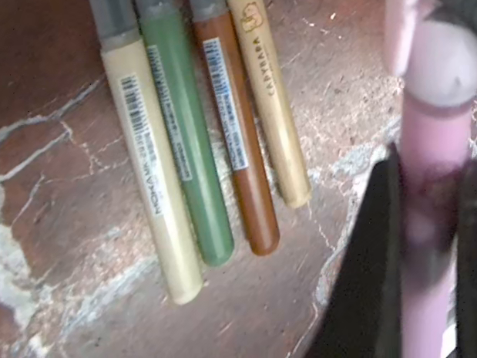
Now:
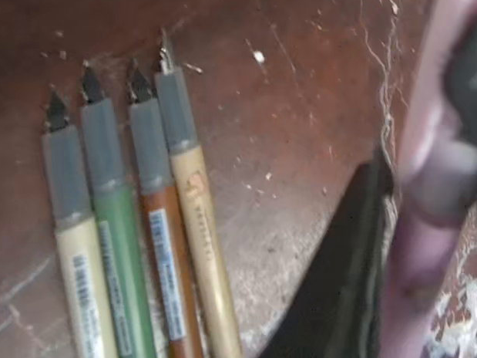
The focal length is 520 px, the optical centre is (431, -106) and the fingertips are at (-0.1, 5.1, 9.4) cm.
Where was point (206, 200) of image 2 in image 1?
[265, 33]
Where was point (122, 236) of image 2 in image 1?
[174, 63]
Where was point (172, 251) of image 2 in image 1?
[231, 82]
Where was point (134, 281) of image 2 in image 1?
[191, 109]
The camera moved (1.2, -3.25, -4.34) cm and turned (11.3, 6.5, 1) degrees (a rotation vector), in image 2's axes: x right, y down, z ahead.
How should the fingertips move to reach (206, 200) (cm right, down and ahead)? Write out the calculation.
In image 1: (265, 33)
Lens distortion: small, but non-square pixels can throw off triangulation
Estimated depth ≈ 20.9 cm
Right of the camera ≈ -9.0 cm
Down from the camera ≈ 11.5 cm
From the fingertips = (right, down, depth) − fingertips = (-9.0, 11.5, 20.9) − (-0.1, 5.1, 9.4) = (-8.9, 6.4, 11.5) cm
Between the fingers? no
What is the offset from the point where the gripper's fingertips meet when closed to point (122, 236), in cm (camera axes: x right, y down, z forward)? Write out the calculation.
In image 1: (174, 63)
Lens distortion: small
Corrected for the turn = (174, 63) rotated by (-11.3, -6.5, -1) degrees = (70, 209)
Parallax in x = 70 − 122 = -52 px
Pixels from centre = 70 − 431 = -361 px
Depth = (focal length × move right − pixels from centre × move ahead) / parallax = (520 × 1.2 − (-361) × (-4.34)) / (-52) = (624 − 1566.74) / (-52) = -942.74 / (-52) = 18.1 cm
Right of the camera ≈ -10.8 cm
Down from the camera ≈ 11.1 cm
From the fingertips = (right, down, depth) − fingertips = (-10.8, 11.1, 18.1) − (-0.1, 5.1, 9.4) = (-10.7, 6.0, 8.7) cm
Between the fingers? no
